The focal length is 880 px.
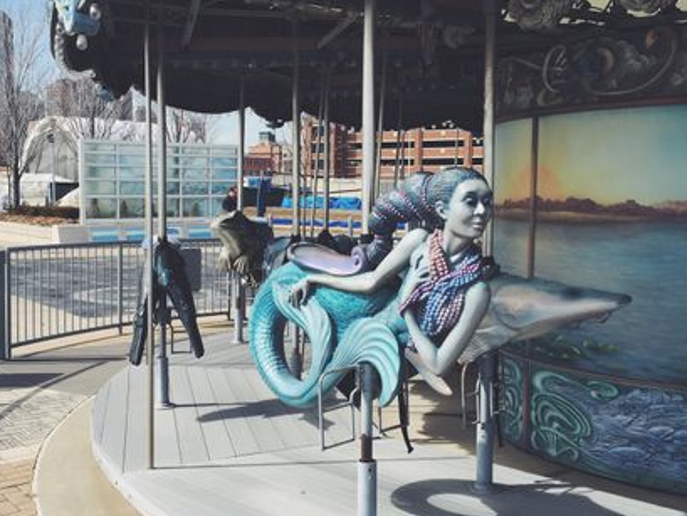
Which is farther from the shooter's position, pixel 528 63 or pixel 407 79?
pixel 407 79

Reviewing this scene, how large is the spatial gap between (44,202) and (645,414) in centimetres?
5084

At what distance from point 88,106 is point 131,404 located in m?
46.1

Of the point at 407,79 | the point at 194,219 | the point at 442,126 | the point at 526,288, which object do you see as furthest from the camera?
the point at 194,219

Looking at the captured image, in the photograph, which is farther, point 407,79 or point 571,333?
point 407,79

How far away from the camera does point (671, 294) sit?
6.30 m

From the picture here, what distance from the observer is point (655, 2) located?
524 cm

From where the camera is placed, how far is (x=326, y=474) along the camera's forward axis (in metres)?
6.27

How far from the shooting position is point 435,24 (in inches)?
302

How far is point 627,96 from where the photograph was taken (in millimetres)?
6365

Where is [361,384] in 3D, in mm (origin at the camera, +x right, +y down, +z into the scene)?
(111, 766, 5329)

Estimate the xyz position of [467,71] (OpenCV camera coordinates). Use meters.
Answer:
(1.45, -2.18, 10.38)

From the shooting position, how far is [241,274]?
33.2 feet

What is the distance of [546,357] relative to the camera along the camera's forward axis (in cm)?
698

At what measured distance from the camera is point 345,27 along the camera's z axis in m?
8.70

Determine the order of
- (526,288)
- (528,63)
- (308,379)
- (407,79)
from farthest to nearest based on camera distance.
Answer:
(407,79)
(528,63)
(308,379)
(526,288)

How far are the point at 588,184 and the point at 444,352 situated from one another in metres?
2.45

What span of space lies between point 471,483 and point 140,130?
50844 millimetres

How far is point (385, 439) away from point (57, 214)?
31083 millimetres

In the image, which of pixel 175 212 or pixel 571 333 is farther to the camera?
pixel 175 212

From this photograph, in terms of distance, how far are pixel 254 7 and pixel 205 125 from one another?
173ft

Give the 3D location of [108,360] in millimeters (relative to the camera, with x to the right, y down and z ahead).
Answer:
(-3057, 1333, 11212)

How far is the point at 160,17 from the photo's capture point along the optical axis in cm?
691
